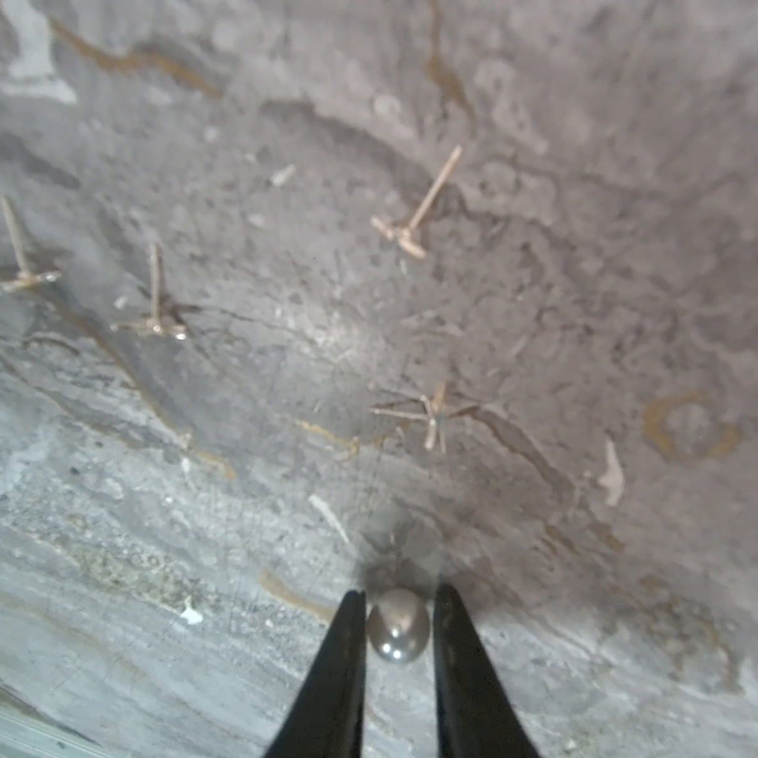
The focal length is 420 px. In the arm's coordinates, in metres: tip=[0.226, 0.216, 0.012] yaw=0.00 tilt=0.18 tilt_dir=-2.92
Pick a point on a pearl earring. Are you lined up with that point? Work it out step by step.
Pearl earring: at (399, 623)
Spot straight below the gripper: (406, 615)
Gap right in the picture ≈ 0.000 m
Gap up in the picture ≈ 0.005 m
Picture right, in the arm's axes = (cos(yaw), sin(yaw)) = (cos(0.00), sin(0.00)) = (1.000, 0.000)
Picture up, in the arm's axes = (-sin(yaw), cos(yaw)) = (0.000, 1.000)
Move = gap right × picture right + gap up × picture up = 0.000 × (1.000, 0.000) + 0.005 × (0.000, 1.000) = (0.000, 0.005) m
New position = tip + move = (0.226, 0.216) + (0.000, 0.005) = (0.226, 0.221) m
Distance to move = √(0.000² + 0.005²) = 0.005 m
Lined up (within 0.02 m)? 0.005 < 0.02, so yes
